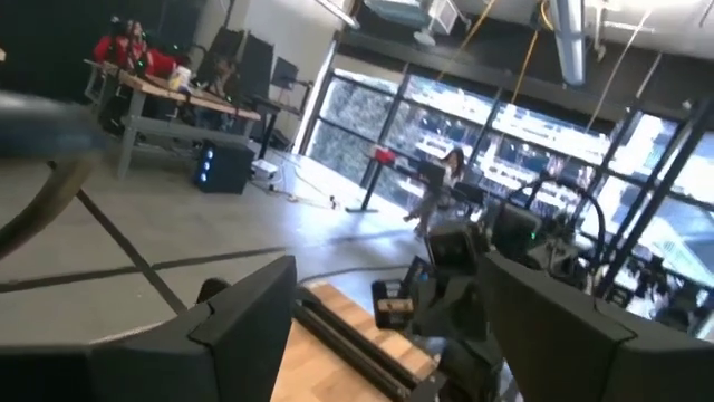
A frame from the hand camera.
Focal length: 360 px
Query: Measure how far the surface at (205,239) and the surface at (510,38) are from each other. Report lengths in feet. Reply in plain English.
Result: About 12.9 feet apart.
Query: How far apart, point to point, are the surface at (321,259) and the surface at (534,99)? Report lengths in feet. Reply in plain English.
Result: Just about 9.9 feet.
Query: Which is nearer to us in this shot, the surface at (526,226) or the surface at (201,252)? Reply in plain English.
Result: The surface at (526,226), I think.
